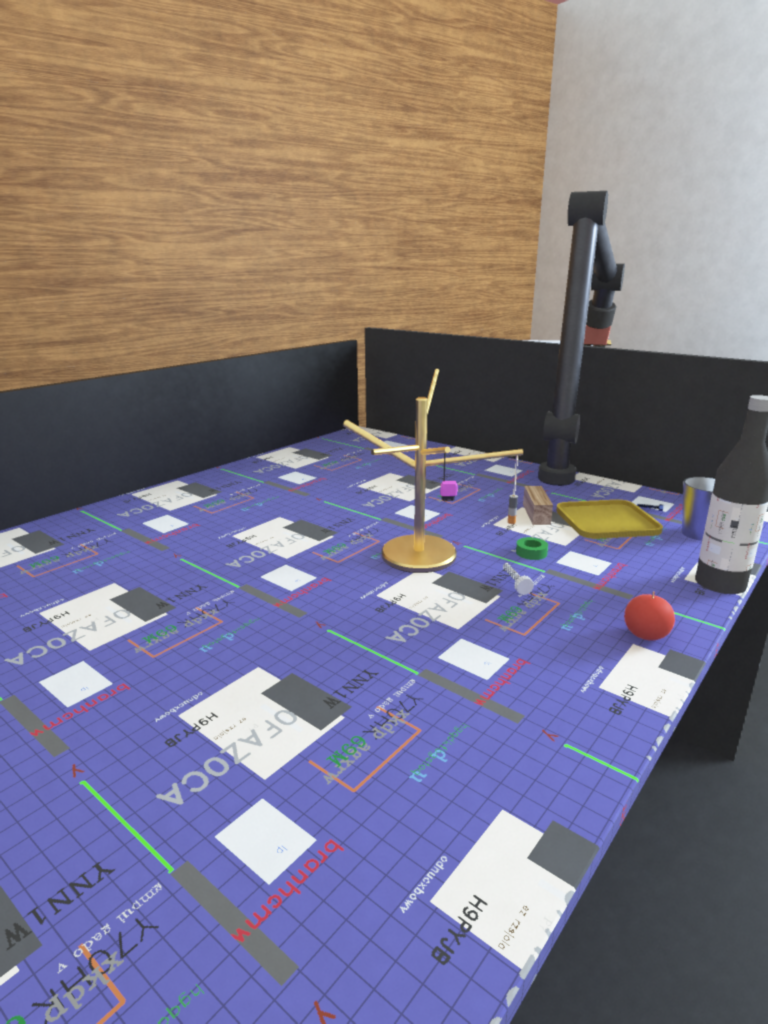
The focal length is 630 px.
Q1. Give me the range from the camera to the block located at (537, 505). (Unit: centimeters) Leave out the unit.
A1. 122.2

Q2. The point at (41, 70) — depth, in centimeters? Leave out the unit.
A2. 238.3

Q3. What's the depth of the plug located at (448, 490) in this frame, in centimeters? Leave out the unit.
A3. 97.0

